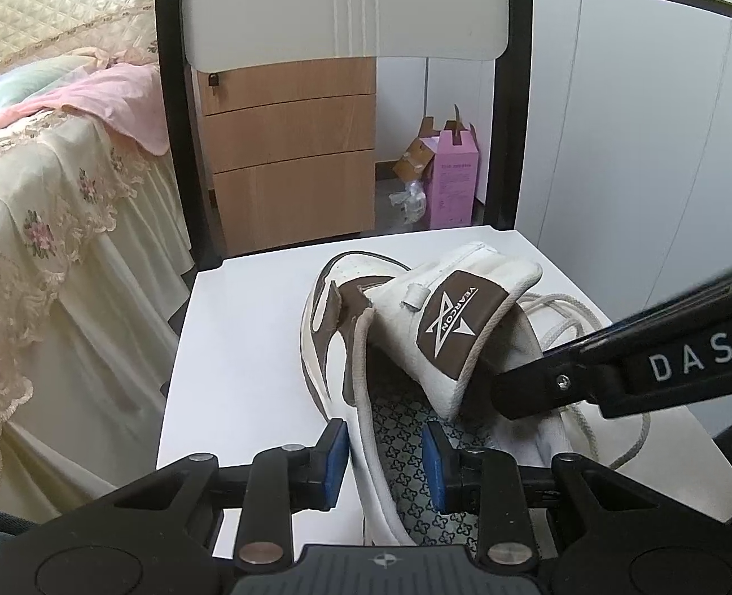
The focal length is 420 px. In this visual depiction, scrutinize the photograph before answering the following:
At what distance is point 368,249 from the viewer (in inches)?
16.29

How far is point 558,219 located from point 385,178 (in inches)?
23.50

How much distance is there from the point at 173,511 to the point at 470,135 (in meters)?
1.20

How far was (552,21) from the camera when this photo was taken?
701 millimetres

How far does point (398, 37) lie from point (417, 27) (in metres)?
0.02

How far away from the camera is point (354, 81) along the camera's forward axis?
35.18 inches

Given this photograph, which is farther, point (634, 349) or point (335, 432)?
point (335, 432)

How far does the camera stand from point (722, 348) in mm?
58

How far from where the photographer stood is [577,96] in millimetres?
715

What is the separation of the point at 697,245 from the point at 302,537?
68.8 centimetres

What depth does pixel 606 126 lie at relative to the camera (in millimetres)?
663

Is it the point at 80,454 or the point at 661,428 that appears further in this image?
the point at 80,454

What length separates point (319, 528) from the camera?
0.652 feet

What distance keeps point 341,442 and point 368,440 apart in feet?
0.04

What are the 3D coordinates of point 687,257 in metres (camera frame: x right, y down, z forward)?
(0.527, -0.078, 0.547)

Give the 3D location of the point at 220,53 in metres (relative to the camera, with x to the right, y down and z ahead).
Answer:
(-0.126, -0.213, 0.307)

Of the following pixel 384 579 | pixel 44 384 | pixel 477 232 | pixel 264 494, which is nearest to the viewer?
pixel 384 579

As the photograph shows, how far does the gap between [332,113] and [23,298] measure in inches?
31.68

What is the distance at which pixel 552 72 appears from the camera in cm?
76.1

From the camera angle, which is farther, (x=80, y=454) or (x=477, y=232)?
(x=477, y=232)

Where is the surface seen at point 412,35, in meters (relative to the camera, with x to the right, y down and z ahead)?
(0.039, -0.241, 0.331)

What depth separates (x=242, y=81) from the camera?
2.678 ft

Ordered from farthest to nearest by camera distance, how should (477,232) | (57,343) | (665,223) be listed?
(665,223)
(477,232)
(57,343)
